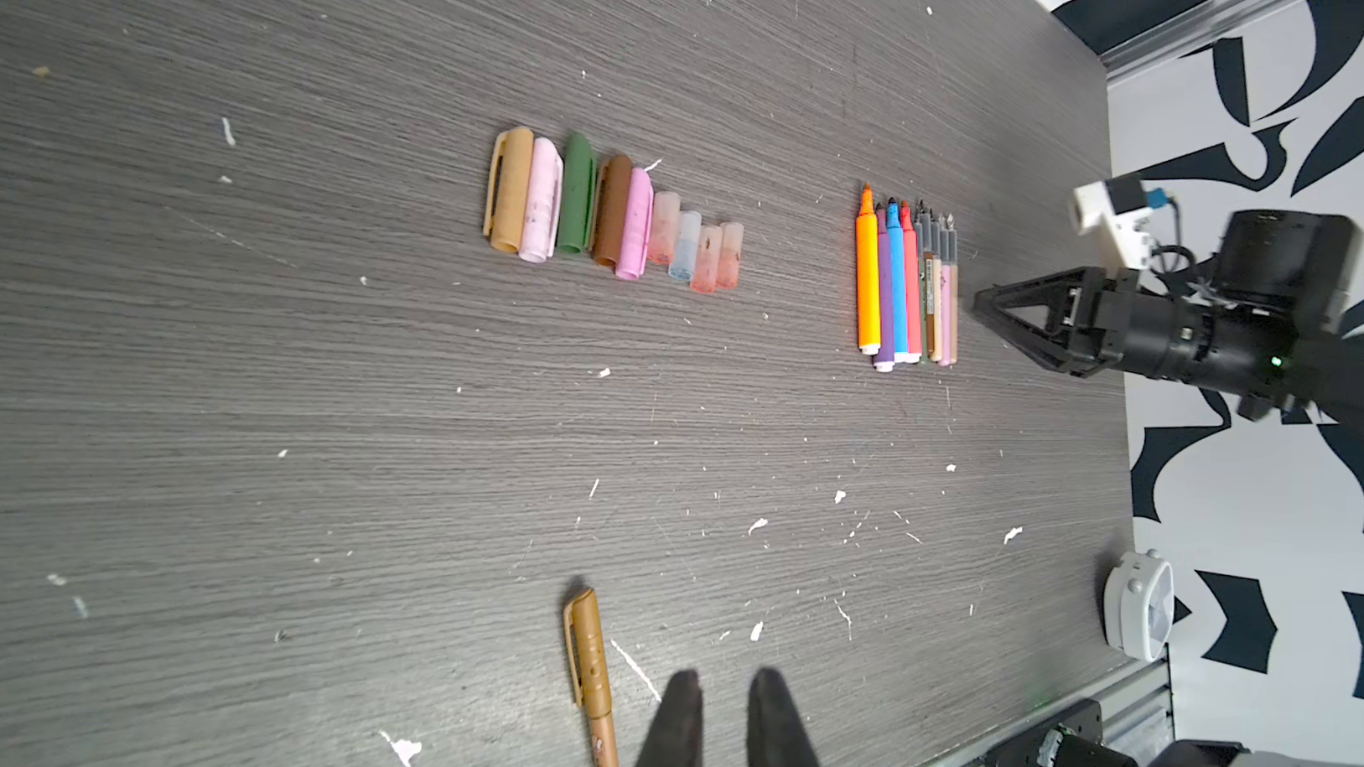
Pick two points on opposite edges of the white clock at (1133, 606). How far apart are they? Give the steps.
Physical size ≈ 8.2 cm
Edge pixels: (1102, 606), (1174, 606)
Apparent size = 1174 - 1102 = 72 px
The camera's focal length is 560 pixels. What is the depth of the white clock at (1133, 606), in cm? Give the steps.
Depth = focal length * physical size / apparent size = 560 * 8.2 / 72 = 63.8 cm
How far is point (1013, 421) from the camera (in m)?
0.55
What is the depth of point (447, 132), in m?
0.27
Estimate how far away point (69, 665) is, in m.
0.19
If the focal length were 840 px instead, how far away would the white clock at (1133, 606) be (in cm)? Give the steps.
Depth = focal length * physical size / apparent size = 840 * 8.2 / 72 = 95.7 cm
